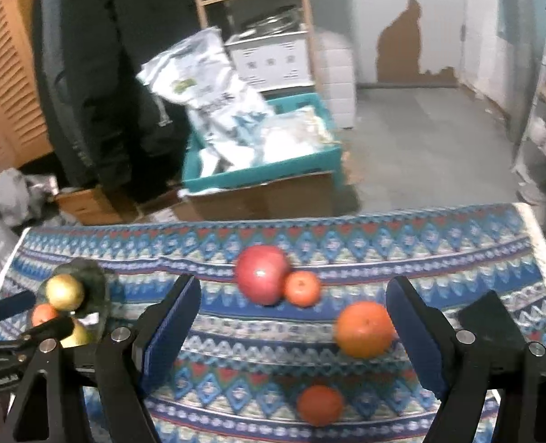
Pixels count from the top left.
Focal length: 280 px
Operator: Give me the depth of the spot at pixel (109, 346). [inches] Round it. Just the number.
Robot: 3
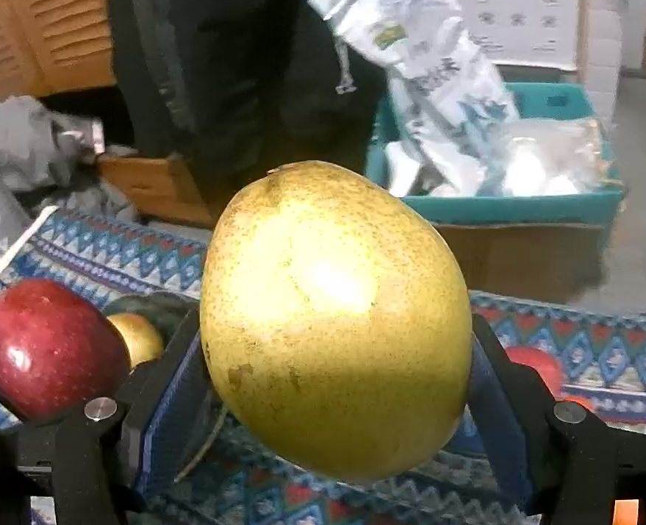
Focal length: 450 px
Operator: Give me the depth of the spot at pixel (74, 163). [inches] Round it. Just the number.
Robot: 38
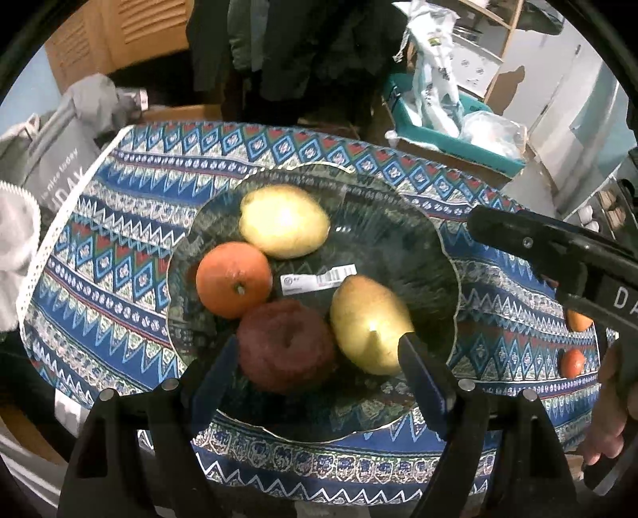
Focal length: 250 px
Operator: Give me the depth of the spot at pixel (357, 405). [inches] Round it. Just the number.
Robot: 7
